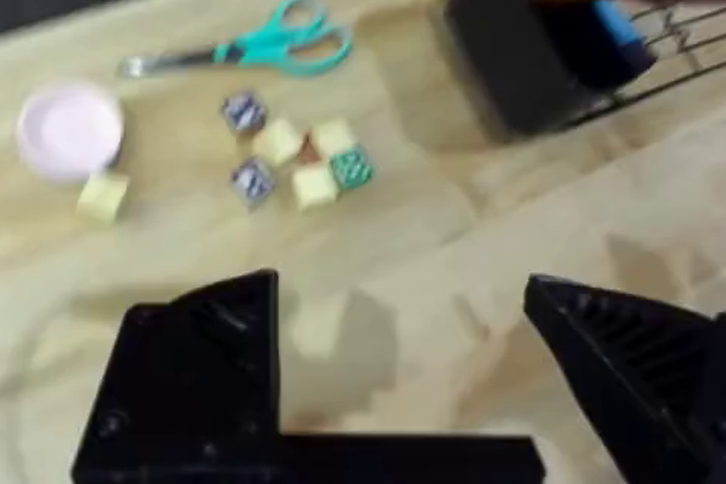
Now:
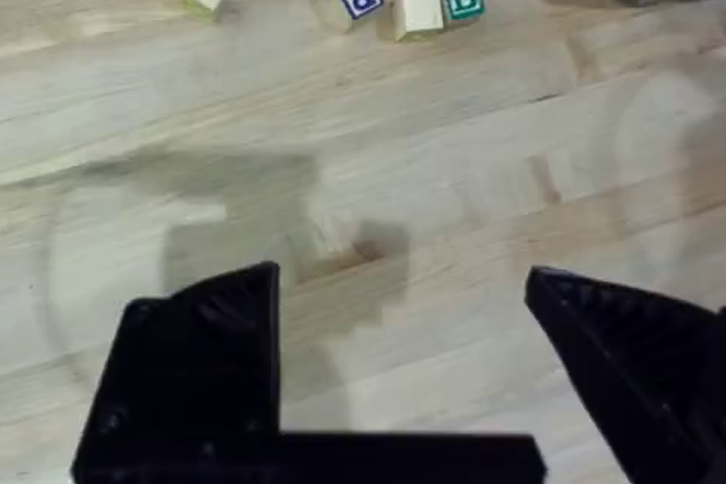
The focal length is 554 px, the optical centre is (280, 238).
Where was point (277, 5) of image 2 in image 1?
[179, 197]
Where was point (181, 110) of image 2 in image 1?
[94, 314]
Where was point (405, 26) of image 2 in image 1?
[303, 199]
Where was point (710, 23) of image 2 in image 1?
[583, 148]
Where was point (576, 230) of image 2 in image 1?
[513, 364]
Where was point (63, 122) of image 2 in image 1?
out of view
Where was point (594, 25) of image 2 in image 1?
[480, 166]
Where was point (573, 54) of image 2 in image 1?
[467, 195]
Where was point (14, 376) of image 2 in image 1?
out of view
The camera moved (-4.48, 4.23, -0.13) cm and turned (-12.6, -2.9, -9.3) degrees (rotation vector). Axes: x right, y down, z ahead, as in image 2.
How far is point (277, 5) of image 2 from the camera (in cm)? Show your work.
Match in image 1: (179, 197)
Lens distortion: small
With the camera's turn undone = (179, 197) rotated by (12.6, 2.9, 9.3) degrees = (222, 57)
Parallax in x = 222 - 277 = -55 px
Pixels from centre = 222 - 280 = -58 px
Depth = (focal length * move right - pixels from centre * move ahead) / parallax = (554 * (-4.48) - (-58) * (-0.13)) / (-55) = (-2481.92 - 7.54) / (-55) = -2489.46 / (-55) = 45.3 cm
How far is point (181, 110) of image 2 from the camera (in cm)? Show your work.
Match in image 1: (94, 314)
Lens distortion: small
With the camera's turn undone = (94, 314) rotated by (12.6, 2.9, 9.3) degrees = (125, 164)
Parallax in x = 125 - 181 = -56 px
Pixels from centre = 125 - 280 = -155 px
Depth = (focal length * move right - pixels from centre * move ahead) / parallax = (554 * (-4.48) - (-155) * (-0.13)) / (-56) = (-2481.92 - 20.15) / (-56) = -2502.07 / (-56) = 44.7 cm
